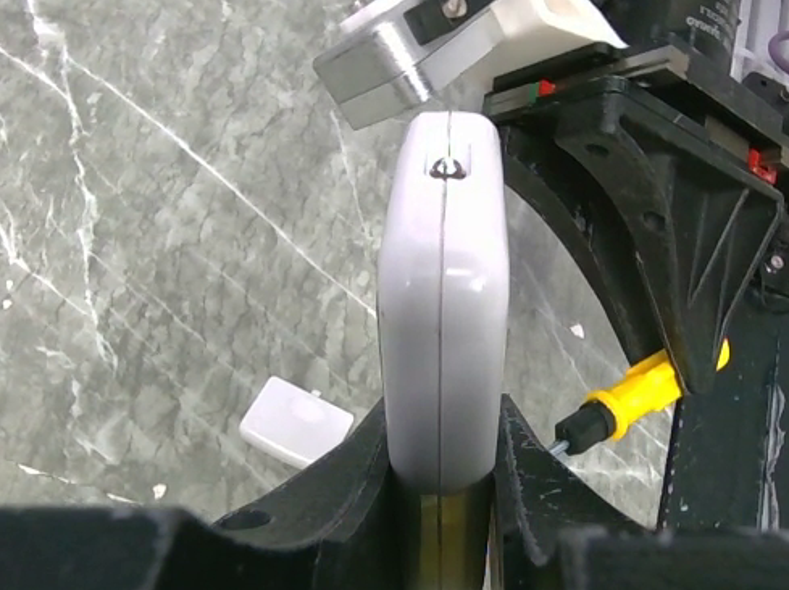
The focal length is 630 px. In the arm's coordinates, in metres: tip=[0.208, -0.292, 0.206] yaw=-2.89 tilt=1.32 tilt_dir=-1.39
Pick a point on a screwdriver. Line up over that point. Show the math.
Screwdriver: pixel (651, 386)
Where the gripper would land: (374, 519)
Offset right in the image: about 0.083 m
Offset up in the image: about 0.032 m
Image right, in the arm's axes = (cos(yaw), sin(yaw)) = (cos(-2.89), sin(-2.89)) = (-0.969, -0.249)
Image up, in the arm's axes = (-sin(yaw), cos(yaw)) = (0.249, -0.969)
Move = offset right * image right + offset up * image up = 0.083 * (-0.969, -0.249) + 0.032 * (0.249, -0.969) = (-0.072, -0.052) m
Target = tip + move = (0.208, -0.292) + (-0.072, -0.052) = (0.136, -0.344) m
Length of the move = sqrt((-0.072)^2 + (-0.052)^2) = 0.089 m
Lined up before moving (within 0.02 m)? 0.089 >= 0.02, so no
